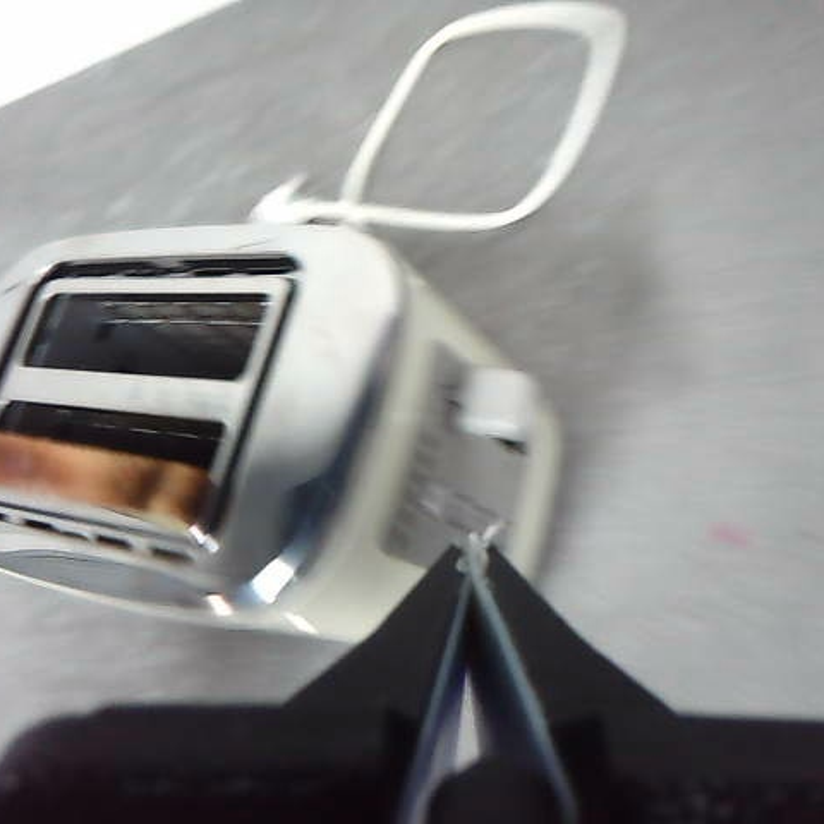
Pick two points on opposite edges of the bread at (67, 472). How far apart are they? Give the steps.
True size ≈ 2.0 cm
Opposite edges: (62, 498), (73, 444)
Size in pixels = √((73 - 62)² + (498 - 444)²) = 55 px
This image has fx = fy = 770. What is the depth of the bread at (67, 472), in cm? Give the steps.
Distance = focal length × true size / size in pixels = 770 × 2.0 / 55 = 28.0 cm
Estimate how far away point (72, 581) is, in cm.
29.2
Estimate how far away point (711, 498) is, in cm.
38.0
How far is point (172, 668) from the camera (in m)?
0.480
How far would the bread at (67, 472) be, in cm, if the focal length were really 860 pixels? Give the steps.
Distance = focal length × true size / size in pixels = 860 × 2.0 / 55 = 31.3 cm
